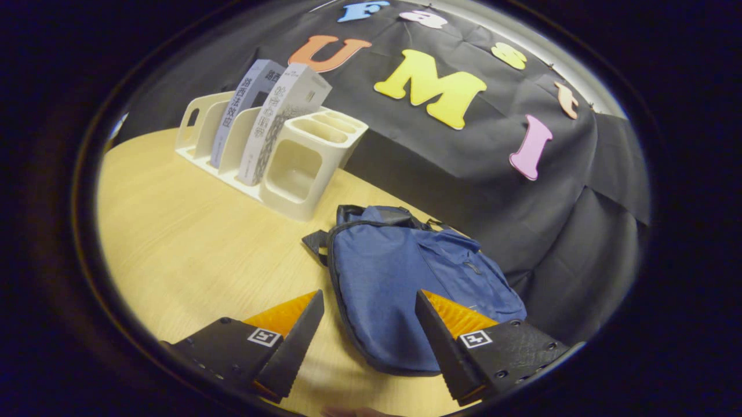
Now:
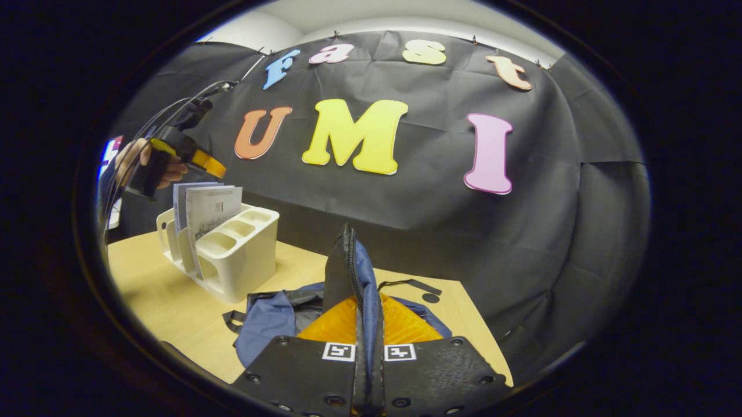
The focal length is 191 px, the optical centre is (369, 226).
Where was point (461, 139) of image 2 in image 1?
[515, 128]
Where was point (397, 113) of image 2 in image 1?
[477, 87]
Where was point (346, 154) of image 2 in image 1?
[423, 98]
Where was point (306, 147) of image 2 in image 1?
[383, 79]
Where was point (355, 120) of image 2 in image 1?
[439, 77]
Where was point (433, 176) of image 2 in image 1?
[487, 145]
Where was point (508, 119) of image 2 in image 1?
[552, 130]
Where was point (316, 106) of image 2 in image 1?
[403, 51]
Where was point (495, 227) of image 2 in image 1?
[514, 202]
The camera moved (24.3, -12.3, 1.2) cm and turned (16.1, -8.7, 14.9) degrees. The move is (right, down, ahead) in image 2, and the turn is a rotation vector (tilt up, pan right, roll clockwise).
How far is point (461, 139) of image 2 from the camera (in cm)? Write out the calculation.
In image 1: (515, 128)
Lens distortion: too large to triangulate
Depth ≈ 52.6 cm
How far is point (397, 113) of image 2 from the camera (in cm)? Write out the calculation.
In image 1: (477, 87)
Lens distortion: too large to triangulate
Depth ≈ 56.4 cm
